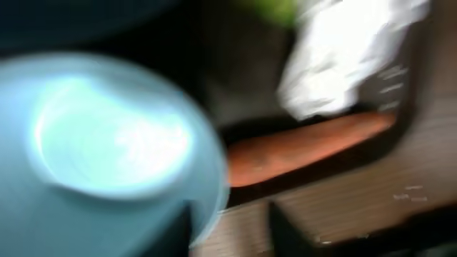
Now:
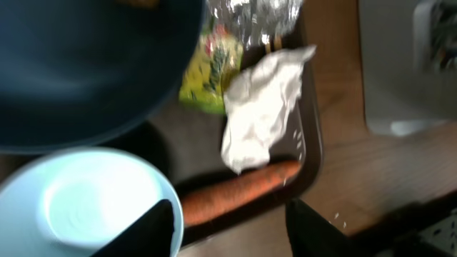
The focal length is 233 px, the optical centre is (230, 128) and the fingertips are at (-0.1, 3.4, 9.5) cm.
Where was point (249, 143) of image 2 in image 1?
[324, 76]
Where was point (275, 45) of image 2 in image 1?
out of view
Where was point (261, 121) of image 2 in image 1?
[348, 44]
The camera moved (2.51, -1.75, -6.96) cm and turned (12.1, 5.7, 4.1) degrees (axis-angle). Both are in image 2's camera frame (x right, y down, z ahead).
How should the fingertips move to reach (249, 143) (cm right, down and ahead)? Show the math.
Same point in image 1: (324, 76)
Lens distortion: small
Corrected for the turn = (324, 76) rotated by (-12.1, -5.7, -4.1) degrees = (294, 122)
Shift in x = 294 - 249 = 45 px
Pixels from centre = 294 - 230 = 64 px
Depth = (focal length · move right - pixels from centre · move ahead) / shift = (233 · 2.51 - 64 · (-6.96)) / 45 = (584.83 - (-445.44)) / 45 = 1030.27 / 45 = 22.9 cm
Right of the camera = (x - centre x) · depth / focal length = (249 - 230) · 22.9 / 233 = 1.9 cm
Down from the camera = (y - centre y) · depth / focal length = (143 - 128) · 22.9 / 233 = 1.5 cm
Offset = (right, down, depth) - fingertips = (1.9, 1.5, 22.9) - (-0.1, 3.4, 9.5) = (2.0, -1.9, 13.4) cm
Between the fingers? no
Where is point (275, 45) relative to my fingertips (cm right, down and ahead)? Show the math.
Same point in image 1: out of view, so can't triangulate
Depth ≈ 22.4 cm
Right of the camera = (x - centre x) · depth / focal length = (275 - 230) · 22.4 / 233 = 4.3 cm
Down from the camera = (y - centre y) · depth / focal length = (45 - 128) · 22.4 / 233 = -8.0 cm
Offset = (right, down, depth) - fingertips = (4.3, -8.0, 22.4) - (-0.1, 3.4, 9.5) = (4.4, -11.4, 12.9) cm
Between the fingers? no
